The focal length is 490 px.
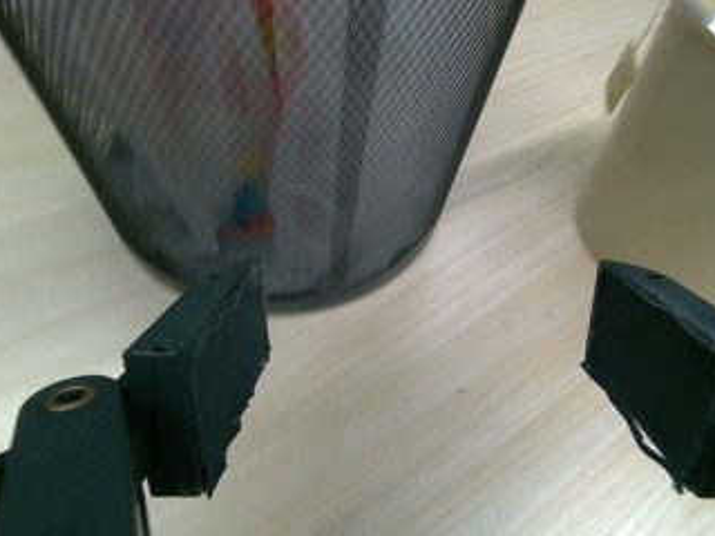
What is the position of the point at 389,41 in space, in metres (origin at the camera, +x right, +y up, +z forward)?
(0.010, 0.068, 0.143)

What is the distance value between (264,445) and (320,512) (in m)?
0.034

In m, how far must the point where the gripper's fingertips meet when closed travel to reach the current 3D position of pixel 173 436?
0.062

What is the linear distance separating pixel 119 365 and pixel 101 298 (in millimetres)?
37

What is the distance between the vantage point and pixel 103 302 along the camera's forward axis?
0.745 feet

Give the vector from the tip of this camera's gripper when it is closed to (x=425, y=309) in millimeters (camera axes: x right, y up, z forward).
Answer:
(17, -15, 132)

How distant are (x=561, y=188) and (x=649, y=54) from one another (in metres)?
0.106

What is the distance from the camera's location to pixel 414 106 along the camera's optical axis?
16.7 centimetres

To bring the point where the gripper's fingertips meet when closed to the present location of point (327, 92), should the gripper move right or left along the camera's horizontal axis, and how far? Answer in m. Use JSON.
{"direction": "left", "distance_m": 0.027}

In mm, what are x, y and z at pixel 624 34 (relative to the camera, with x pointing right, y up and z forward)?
(264, 231, 458)

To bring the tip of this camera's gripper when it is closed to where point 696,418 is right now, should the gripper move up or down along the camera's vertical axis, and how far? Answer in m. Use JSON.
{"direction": "down", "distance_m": 0.017}

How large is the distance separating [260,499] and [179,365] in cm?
13.9

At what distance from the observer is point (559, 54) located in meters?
0.418

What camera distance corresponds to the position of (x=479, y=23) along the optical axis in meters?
0.158

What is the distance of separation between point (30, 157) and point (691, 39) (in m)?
0.327

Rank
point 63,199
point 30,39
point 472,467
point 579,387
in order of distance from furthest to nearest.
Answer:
point 63,199 → point 579,387 → point 472,467 → point 30,39

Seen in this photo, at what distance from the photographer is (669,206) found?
21.9 cm

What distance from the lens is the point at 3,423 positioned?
0.193m

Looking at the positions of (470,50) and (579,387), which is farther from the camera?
(579,387)

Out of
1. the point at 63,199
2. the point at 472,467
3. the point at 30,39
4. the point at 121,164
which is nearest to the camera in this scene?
the point at 30,39

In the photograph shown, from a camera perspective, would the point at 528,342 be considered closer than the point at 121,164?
No

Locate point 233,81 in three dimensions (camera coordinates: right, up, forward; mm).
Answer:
(-36, 55, 144)

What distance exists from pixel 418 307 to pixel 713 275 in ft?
0.465

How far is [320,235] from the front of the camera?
19.8cm

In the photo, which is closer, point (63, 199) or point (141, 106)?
point (141, 106)

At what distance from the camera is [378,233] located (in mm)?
214

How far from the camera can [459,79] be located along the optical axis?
0.566 ft
